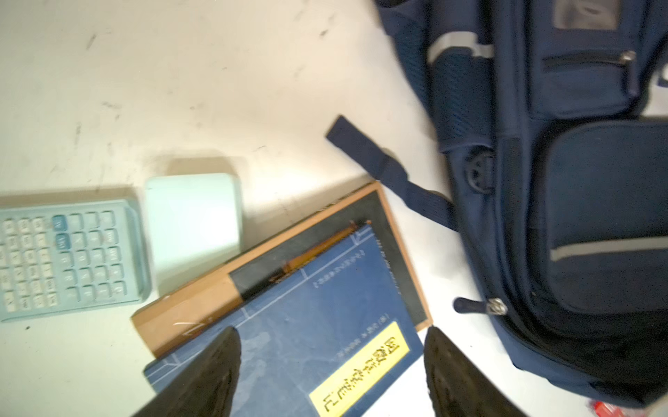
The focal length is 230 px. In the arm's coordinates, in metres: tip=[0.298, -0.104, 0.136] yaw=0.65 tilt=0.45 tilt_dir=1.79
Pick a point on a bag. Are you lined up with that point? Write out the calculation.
Bag: at (530, 77)
Going straight down, the gripper lands at: (308, 269)
Gap right in the picture ≈ 0.166 m
Gap up in the picture ≈ 0.139 m
Picture right, in the arm's axes = (cos(yaw), sin(yaw)) = (cos(0.65), sin(0.65)) = (0.796, 0.605)
Picture up, in the arm's axes = (-sin(yaw), cos(yaw)) = (-0.605, 0.796)
Move = gap right × picture right + gap up × picture up = 0.166 × (0.796, 0.605) + 0.139 × (-0.605, 0.796) = (0.048, 0.211) m
Target = tip + move = (0.298, -0.104) + (0.048, 0.211) = (0.346, 0.107) m
Distance to move = √(0.048² + 0.211²) = 0.216 m
Lined up (within 0.02 m)? 0.216 ≥ 0.02, so no
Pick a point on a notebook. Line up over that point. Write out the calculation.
Notebook: at (330, 341)
Going straight down, the gripper lands at: (308, 269)
Gap right in the picture ≈ 0.018 m
Gap up in the picture ≈ -0.056 m
Picture right, in the arm's axes = (cos(yaw), sin(yaw)) = (cos(0.65), sin(0.65)) = (0.796, 0.605)
Picture up, in the arm's axes = (-sin(yaw), cos(yaw)) = (-0.605, 0.796)
Move = gap right × picture right + gap up × picture up = 0.018 × (0.796, 0.605) + (-0.056) × (-0.605, 0.796) = (0.048, -0.034) m
Target = tip + move = (0.298, -0.104) + (0.048, -0.034) = (0.346, -0.138) m
Distance to move = √(0.048² + (-0.034)²) = 0.059 m
Lined up already (within 0.02 m)? 0.059 ≥ 0.02, so no
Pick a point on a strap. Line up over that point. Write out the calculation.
Strap: at (349, 139)
Going straight down, the gripper lands at: (308, 269)
Gap right in the picture ≈ 0.042 m
Gap up in the picture ≈ 0.103 m
Picture right, in the arm's axes = (cos(yaw), sin(yaw)) = (cos(0.65), sin(0.65)) = (0.796, 0.605)
Picture up, in the arm's axes = (-sin(yaw), cos(yaw)) = (-0.605, 0.796)
Move = gap right × picture right + gap up × picture up = 0.042 × (0.796, 0.605) + 0.103 × (-0.605, 0.796) = (-0.029, 0.107) m
Target = tip + move = (0.298, -0.104) + (-0.029, 0.107) = (0.269, 0.003) m
Distance to move = √((-0.029)² + 0.107²) = 0.111 m
Lined up already (within 0.02 m)? 0.111 ≥ 0.02, so no
